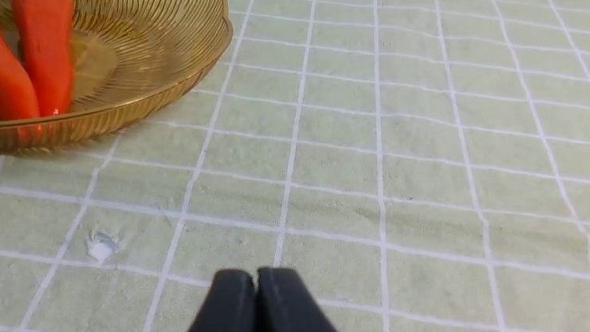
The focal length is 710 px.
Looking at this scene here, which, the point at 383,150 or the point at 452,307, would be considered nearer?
the point at 452,307

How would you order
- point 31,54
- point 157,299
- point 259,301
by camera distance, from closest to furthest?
point 259,301 → point 157,299 → point 31,54

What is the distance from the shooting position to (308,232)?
342mm

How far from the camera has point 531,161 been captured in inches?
16.10

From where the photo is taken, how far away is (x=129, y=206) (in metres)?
0.342

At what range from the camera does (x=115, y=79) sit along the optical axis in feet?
1.419

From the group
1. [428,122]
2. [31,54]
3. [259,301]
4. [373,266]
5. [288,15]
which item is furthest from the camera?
[288,15]

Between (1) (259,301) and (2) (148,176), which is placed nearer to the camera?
(1) (259,301)

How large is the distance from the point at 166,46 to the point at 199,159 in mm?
118

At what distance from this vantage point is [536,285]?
0.331 meters

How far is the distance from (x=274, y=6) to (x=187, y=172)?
0.220 meters

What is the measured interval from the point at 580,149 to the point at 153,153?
0.797ft

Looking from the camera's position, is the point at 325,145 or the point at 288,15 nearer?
the point at 325,145

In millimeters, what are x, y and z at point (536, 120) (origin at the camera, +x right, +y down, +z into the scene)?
(145, -28, 446)

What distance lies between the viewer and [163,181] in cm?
36.1

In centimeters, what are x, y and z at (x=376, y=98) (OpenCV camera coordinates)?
(5.1, -4.2, 44.9)

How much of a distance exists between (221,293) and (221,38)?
1.103 ft

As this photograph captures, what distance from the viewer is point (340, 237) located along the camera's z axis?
34.1 cm

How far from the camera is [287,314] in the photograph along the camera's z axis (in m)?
0.098

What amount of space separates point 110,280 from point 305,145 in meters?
0.142

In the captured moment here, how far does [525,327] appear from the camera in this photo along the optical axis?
310mm

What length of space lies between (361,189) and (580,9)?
1.046ft

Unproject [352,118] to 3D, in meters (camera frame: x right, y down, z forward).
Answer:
(0.034, -0.028, 0.427)
